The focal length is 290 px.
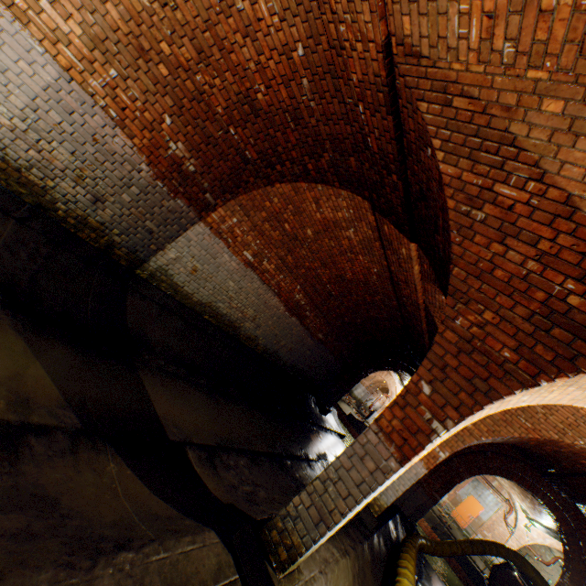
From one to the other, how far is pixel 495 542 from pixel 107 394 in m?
13.5

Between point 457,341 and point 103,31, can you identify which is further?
point 103,31

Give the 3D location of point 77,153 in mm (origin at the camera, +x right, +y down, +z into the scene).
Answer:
(-3004, -1945, 4082)

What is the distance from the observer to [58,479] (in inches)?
93.7

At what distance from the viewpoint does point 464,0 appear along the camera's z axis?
81.0 inches

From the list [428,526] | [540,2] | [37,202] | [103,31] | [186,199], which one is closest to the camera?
[540,2]

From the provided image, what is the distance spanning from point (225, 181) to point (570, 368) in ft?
17.3

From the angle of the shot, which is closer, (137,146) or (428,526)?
(137,146)

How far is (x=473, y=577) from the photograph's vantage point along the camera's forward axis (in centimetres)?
1736

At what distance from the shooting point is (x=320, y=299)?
9.12 meters

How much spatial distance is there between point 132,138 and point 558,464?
11.4m

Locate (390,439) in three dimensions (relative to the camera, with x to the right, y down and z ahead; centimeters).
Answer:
(97, 146, 292)

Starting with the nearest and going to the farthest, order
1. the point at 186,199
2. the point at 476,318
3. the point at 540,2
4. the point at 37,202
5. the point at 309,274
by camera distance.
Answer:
the point at 540,2
the point at 476,318
the point at 37,202
the point at 186,199
the point at 309,274

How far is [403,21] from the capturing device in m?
2.51

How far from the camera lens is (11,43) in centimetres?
324

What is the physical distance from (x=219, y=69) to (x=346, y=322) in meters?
8.38

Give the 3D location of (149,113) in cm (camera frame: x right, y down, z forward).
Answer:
(-206, -258, 422)

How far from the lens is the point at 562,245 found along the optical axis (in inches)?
90.8

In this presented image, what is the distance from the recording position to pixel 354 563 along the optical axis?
4.94 m

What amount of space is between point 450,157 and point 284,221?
3966 millimetres

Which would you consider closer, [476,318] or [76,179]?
[476,318]

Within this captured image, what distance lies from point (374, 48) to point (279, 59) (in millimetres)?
1570

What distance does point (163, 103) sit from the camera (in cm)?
420
